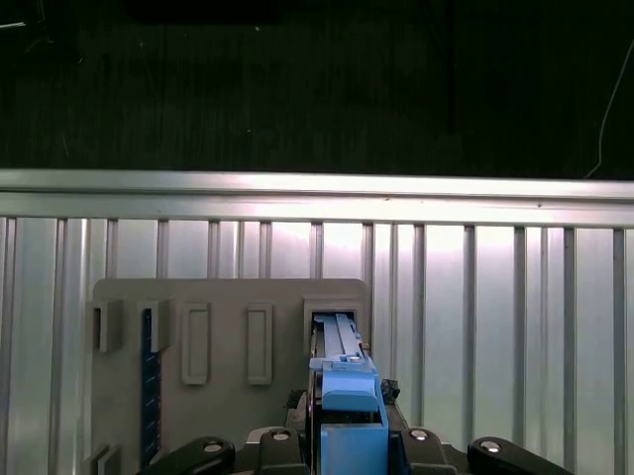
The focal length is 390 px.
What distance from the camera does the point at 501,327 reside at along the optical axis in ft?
0.992

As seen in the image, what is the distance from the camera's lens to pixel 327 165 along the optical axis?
111.4cm

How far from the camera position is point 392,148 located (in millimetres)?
1119

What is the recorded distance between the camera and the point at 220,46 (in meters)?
1.123

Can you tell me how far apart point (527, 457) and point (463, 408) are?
0.221 meters

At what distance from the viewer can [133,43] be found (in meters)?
1.119

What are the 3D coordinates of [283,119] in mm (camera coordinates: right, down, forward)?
(-95, -352, 1118)

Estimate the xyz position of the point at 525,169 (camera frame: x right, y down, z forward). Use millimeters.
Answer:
(603, -210, 1126)

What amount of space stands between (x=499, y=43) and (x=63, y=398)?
1.322 metres

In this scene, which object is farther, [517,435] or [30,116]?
[30,116]

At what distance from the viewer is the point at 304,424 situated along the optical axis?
12.8 cm

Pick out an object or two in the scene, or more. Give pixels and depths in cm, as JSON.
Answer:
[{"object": "holder plate", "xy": [229, 298], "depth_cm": 29.0}]

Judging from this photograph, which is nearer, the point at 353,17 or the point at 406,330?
the point at 406,330

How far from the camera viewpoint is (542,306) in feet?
0.997

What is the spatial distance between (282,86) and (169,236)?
0.932 meters

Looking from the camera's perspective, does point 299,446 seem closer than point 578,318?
Yes

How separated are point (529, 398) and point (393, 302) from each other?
129 millimetres

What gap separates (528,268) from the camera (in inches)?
11.97
